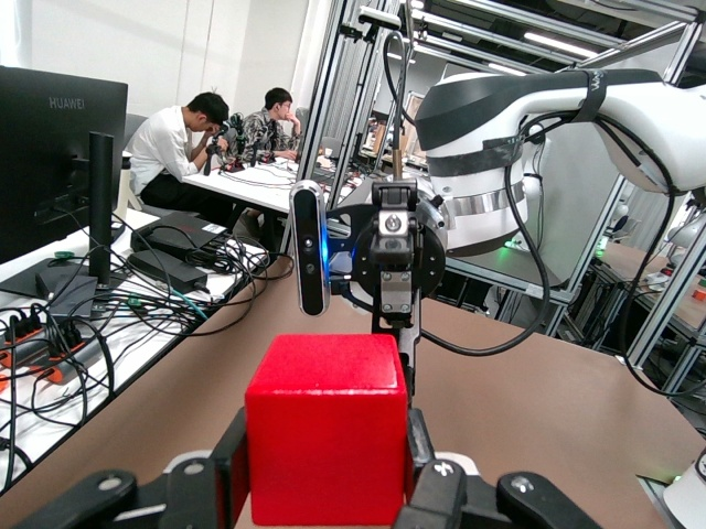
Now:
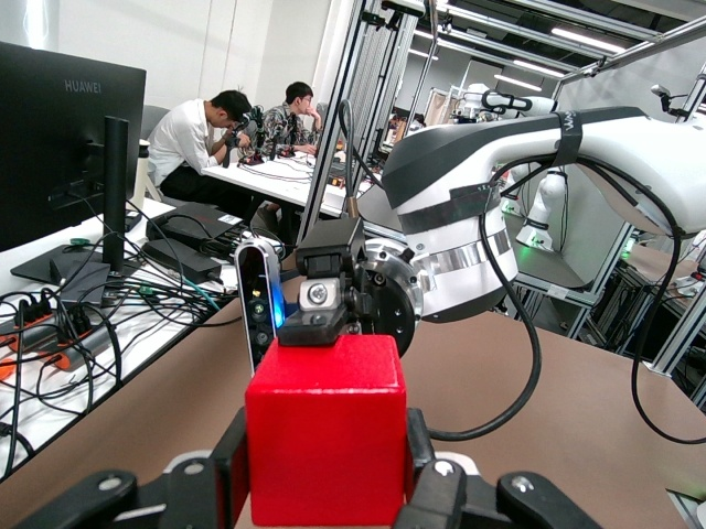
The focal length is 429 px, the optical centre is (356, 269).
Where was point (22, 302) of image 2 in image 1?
[12, 318]
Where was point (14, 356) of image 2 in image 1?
[7, 372]
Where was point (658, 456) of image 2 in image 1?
[629, 445]
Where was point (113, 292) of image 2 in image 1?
[101, 305]
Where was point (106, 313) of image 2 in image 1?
[97, 326]
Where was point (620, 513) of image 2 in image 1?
[594, 499]
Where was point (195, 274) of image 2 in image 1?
[182, 285]
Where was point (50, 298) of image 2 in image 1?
[39, 312]
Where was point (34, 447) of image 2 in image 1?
[32, 460]
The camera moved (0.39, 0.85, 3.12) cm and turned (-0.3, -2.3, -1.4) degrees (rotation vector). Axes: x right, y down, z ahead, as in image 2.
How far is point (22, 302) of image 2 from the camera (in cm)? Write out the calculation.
Match in image 1: (12, 318)
Lens distortion: small
With the camera's turn undone = (12, 318) rotated by (0.3, 2.3, 1.4) degrees = (39, 306)
Parallax in x = 39 - 22 = 17 px
Pixels from centre = 39 - 356 = -317 px
Depth = (focal length × move right - pixels from centre × move ahead) / parallax = (429 × 0.39 - (-317) × 3.12) / 17 = (167.31 - (-989.04)) / 17 = 1156.35 / 17 = 68.0 cm
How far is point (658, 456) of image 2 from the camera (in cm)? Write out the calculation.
Match in image 1: (629, 445)
Lens distortion: small
With the camera's turn undone = (629, 445) rotated by (0.3, 2.3, 1.4) degrees = (649, 454)
Parallax in x = 649 - 658 = -9 px, too small to triangulate
Depth by eye ≈ 88.0 cm
